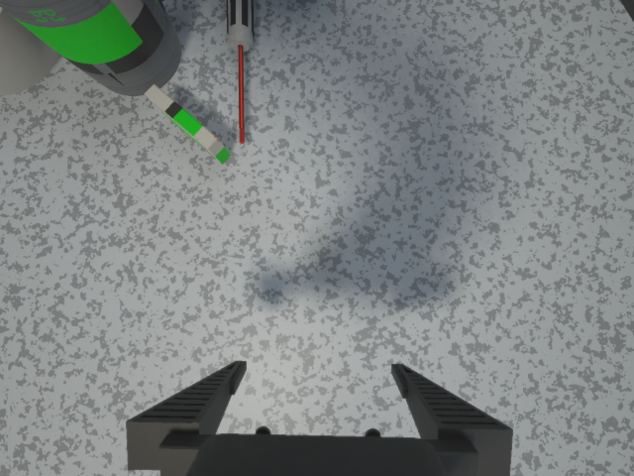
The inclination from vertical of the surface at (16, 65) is 15 deg.
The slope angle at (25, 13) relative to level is 90 deg.
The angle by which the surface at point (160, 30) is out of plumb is 4 deg.
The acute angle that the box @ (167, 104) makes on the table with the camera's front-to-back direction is 48 deg.
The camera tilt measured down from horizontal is 84 deg.
